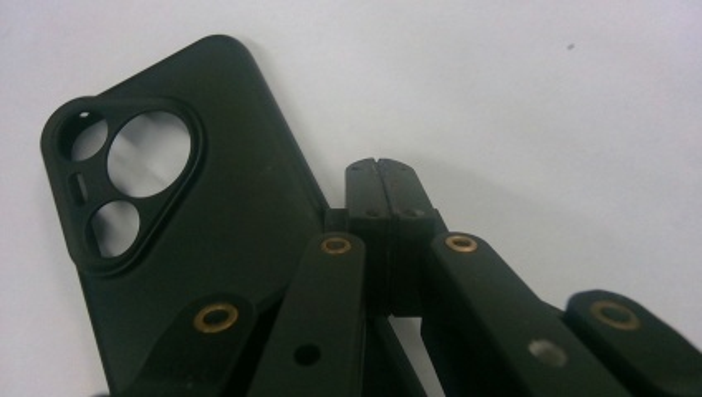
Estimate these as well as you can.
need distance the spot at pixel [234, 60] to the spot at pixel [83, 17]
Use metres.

Approximately 0.086 metres.

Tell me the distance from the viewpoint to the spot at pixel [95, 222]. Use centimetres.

Approximately 11.3 centimetres.

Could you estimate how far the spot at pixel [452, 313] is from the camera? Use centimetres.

Approximately 6.4 centimetres.

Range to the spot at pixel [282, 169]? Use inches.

Approximately 4.0 inches.

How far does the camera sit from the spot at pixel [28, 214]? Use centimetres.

Approximately 12.9 centimetres.

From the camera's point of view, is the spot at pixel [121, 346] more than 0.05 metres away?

Yes.

